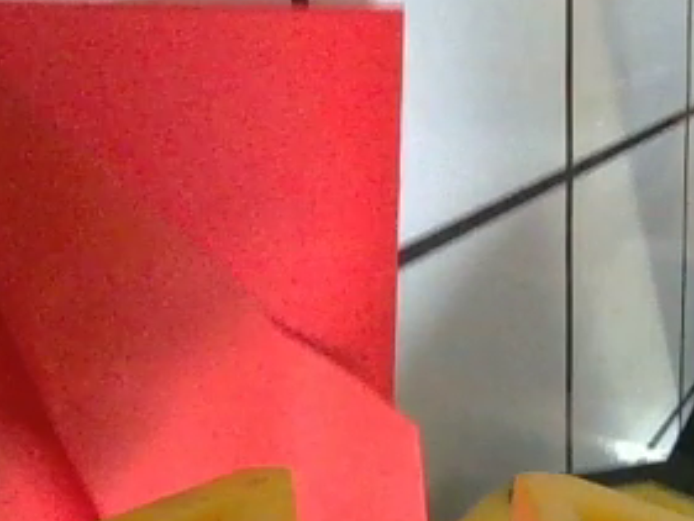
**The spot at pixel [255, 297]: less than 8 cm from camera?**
No

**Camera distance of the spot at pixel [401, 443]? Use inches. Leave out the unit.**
5.6

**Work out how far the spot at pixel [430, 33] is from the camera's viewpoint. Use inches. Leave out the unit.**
6.5

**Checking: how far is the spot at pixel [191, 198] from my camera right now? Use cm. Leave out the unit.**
11.9

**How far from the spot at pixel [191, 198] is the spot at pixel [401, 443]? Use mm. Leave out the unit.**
49

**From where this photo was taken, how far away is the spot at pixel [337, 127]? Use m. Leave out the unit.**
0.139

